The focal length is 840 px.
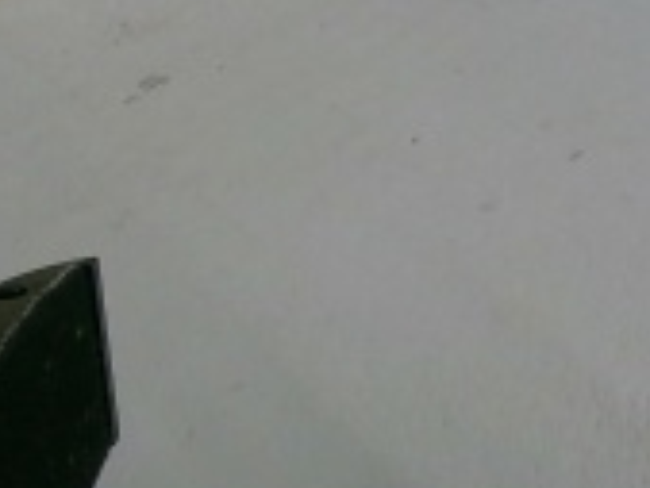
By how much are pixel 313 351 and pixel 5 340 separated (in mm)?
111

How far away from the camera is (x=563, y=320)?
7.37 inches

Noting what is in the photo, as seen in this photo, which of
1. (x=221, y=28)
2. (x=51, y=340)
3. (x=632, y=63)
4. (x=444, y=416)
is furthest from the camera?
(x=221, y=28)

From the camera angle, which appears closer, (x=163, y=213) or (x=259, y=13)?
(x=163, y=213)

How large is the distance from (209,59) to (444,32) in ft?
0.247

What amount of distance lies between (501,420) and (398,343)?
0.029m

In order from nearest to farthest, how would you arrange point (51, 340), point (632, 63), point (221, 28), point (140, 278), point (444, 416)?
point (51, 340), point (444, 416), point (140, 278), point (632, 63), point (221, 28)

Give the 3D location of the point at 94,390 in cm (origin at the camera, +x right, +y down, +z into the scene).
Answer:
(-2.6, 1.7, 9.6)

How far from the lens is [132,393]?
7.10 inches

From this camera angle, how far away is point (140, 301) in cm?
19.8

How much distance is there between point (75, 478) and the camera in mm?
89

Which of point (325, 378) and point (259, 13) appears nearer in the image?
point (325, 378)

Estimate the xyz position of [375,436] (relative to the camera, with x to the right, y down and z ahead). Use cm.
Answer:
(1.0, 3.9, 17.0)

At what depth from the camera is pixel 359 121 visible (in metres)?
0.241

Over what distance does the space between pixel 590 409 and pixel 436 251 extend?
0.054 m

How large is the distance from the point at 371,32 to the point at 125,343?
136 mm

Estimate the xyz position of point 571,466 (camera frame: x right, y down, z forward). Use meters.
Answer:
(0.049, 0.044, 0.162)

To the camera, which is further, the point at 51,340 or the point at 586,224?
the point at 586,224

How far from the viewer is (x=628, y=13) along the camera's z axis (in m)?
0.273

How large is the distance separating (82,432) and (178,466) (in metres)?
0.080

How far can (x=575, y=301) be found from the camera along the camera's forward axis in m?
0.191

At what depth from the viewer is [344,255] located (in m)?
0.205

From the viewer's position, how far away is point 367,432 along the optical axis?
0.559ft
